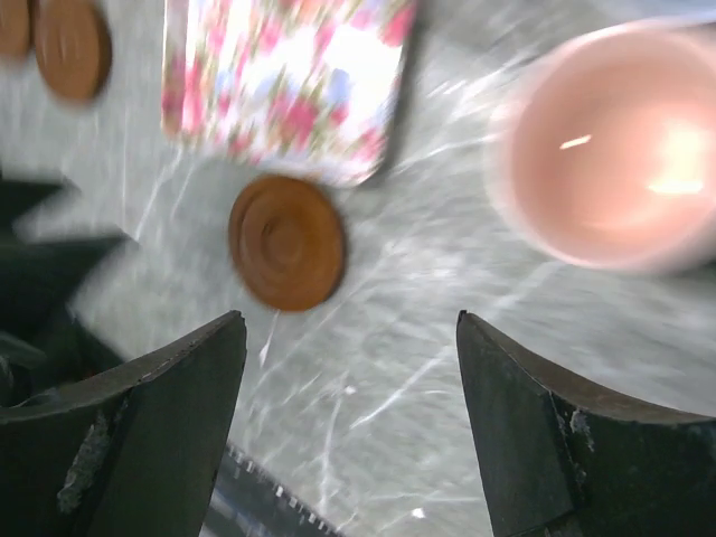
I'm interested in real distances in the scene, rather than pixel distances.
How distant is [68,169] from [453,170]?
43.6cm

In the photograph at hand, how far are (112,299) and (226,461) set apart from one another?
8.57 inches

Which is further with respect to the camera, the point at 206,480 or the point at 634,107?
the point at 634,107

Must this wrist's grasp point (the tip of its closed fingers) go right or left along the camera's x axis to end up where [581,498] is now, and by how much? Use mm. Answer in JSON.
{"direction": "right", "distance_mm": 36}

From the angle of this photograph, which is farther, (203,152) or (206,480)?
(203,152)

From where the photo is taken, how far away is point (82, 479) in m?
0.065

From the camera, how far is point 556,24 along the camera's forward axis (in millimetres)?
235

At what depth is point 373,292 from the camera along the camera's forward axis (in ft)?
1.050

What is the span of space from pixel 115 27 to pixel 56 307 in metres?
0.296

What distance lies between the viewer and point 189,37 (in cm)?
35.9

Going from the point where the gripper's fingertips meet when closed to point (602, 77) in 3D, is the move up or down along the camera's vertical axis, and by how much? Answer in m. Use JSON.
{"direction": "up", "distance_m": 0.101}

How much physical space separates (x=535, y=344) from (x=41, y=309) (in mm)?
286

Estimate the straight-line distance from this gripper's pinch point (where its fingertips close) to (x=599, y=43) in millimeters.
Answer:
135

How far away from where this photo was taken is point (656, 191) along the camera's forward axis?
0.223m

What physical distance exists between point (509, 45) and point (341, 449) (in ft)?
1.034

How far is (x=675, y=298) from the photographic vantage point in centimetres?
23.1

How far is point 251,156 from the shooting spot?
349 mm

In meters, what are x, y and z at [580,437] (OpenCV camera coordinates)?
(0.031, 0.025, 0.062)

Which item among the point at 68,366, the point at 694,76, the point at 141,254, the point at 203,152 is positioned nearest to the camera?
the point at 694,76

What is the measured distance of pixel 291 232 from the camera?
0.340 meters

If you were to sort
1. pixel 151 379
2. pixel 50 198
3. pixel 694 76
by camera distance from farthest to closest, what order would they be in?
pixel 50 198, pixel 694 76, pixel 151 379

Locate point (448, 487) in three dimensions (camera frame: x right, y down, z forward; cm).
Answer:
(6.0, 16.1, 31.8)

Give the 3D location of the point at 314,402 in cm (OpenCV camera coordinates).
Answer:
(-4.3, 11.3, 36.6)

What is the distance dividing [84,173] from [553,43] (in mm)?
464

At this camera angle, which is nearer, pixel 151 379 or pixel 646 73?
pixel 151 379

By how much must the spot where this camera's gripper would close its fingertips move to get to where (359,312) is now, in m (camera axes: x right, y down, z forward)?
(0.000, 0.016, 0.179)

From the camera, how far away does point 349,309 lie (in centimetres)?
33.3
